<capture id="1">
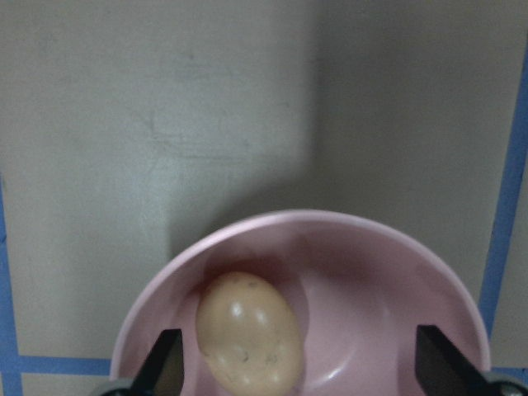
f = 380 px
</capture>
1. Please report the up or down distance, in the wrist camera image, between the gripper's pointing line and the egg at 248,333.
0.5 cm up.
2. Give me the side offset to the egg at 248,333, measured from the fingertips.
1.9 cm left.
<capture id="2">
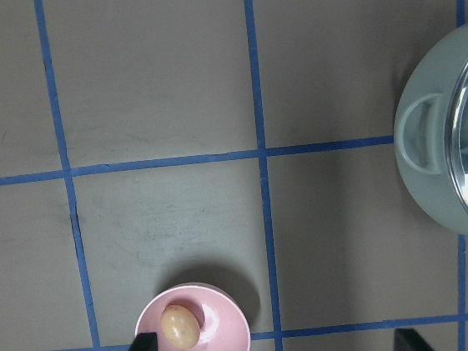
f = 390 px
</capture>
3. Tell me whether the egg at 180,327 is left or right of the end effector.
Left.
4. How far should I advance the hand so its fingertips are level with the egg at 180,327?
29.3 cm.
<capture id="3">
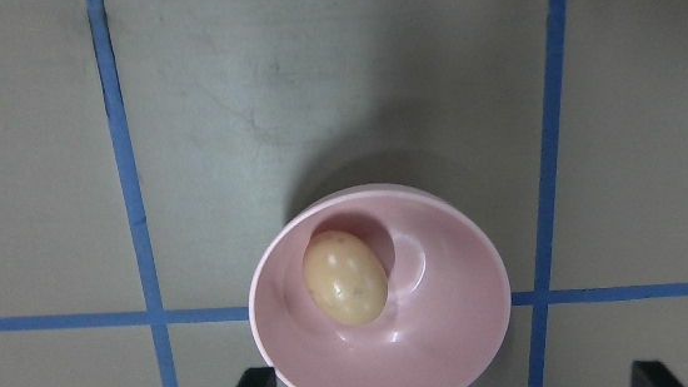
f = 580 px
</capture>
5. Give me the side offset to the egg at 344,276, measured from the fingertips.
4.5 cm left.
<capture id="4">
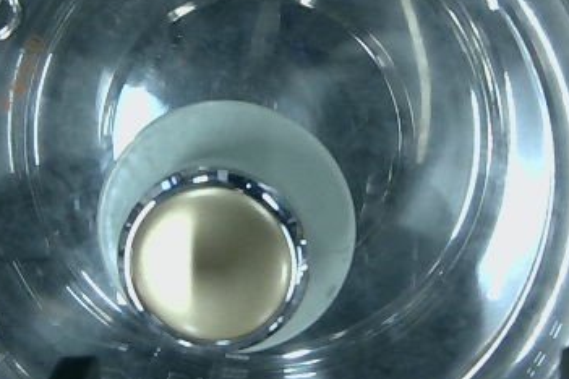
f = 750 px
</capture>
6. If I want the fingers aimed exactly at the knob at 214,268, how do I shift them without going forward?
2.4 cm left / 1.8 cm up.
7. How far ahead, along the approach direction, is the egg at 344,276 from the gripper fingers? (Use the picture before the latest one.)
15.7 cm.
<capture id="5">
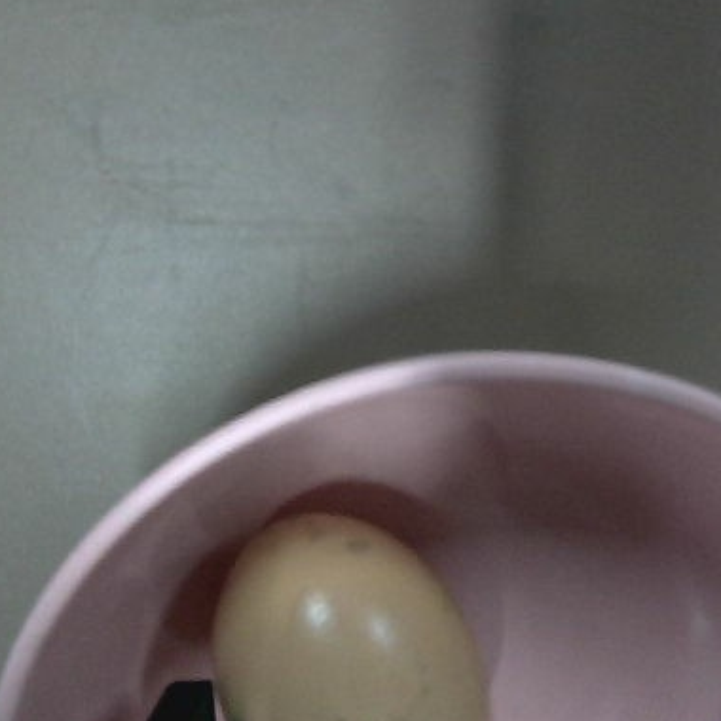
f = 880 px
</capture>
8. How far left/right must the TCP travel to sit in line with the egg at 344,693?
2.2 cm left.
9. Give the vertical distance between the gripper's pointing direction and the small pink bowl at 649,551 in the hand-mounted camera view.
2.8 cm up.
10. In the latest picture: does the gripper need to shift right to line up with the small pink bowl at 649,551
Yes.
